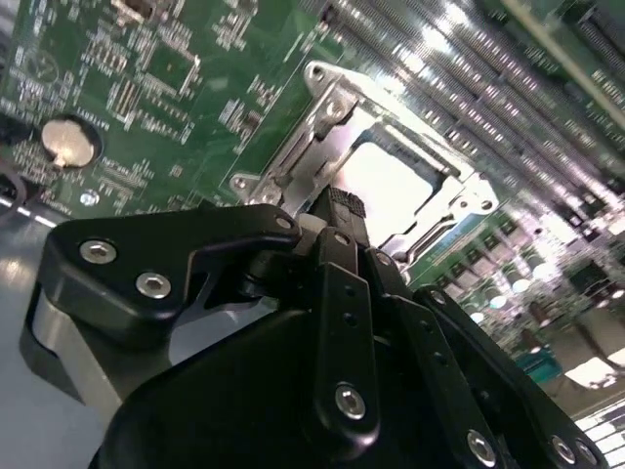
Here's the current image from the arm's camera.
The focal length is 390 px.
So how far away from us is the spot at pixel <154, 60> in this picture? [cm] Round it. Don't use digits. fourteen centimetres
Roughly how far is the spot at pixel <337, 393> from the spot at pixel <442, 19> in the actual scene? [cm] Round it. Don't use digits. thirteen centimetres
How far does the camera sit from the spot at pixel <442, 19>? [cm] Round it. Don't use digits. thirteen centimetres
Give me the depth of the spot at pixel <337, 393>. [cm] Round it. Don't use digits. seven centimetres
What's the z-distance of the spot at pixel <380, 34> from the camera? [cm] Round it. Don't use digits. thirteen centimetres
Given the spot at pixel <418, 91> and the spot at pixel <535, 447>, return the one closer to the camera. the spot at pixel <535, 447>
How far away from the viewer does the spot at pixel <149, 34> sit? [cm] Round it. Don't use digits. fourteen centimetres
